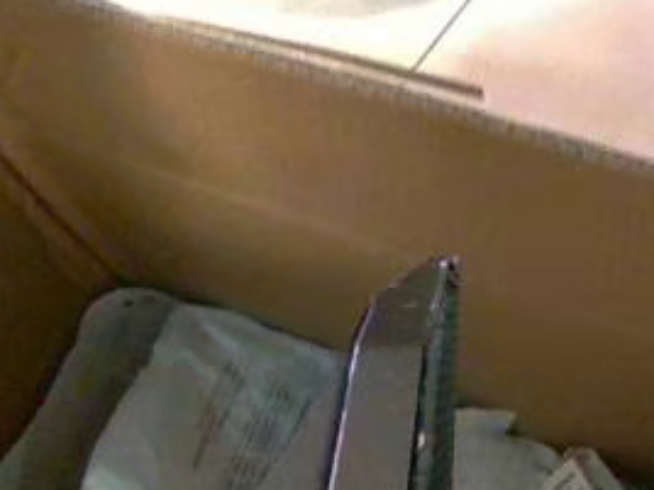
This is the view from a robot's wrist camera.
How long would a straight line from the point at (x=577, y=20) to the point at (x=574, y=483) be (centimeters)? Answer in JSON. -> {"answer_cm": 41.7}
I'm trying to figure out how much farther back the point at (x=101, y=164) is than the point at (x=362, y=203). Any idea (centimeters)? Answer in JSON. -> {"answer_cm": 7.3}
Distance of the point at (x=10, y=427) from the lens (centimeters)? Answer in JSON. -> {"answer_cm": 53.2}
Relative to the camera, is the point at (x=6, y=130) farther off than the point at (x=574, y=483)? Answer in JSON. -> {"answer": false}
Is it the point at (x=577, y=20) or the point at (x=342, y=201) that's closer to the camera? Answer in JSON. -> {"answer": "point at (x=342, y=201)"}
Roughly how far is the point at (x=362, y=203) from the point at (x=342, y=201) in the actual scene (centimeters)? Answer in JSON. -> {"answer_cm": 0.8}
